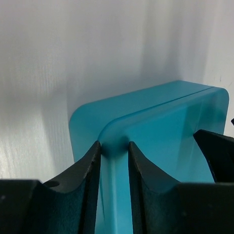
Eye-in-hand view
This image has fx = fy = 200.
Q: how far forward along the gripper's axis is the box at x=168, y=122 relative to the finger tips
Answer in inches.
A: about 1.1 inches
Q: left or right of the gripper, the box at x=168, y=122?
A: right
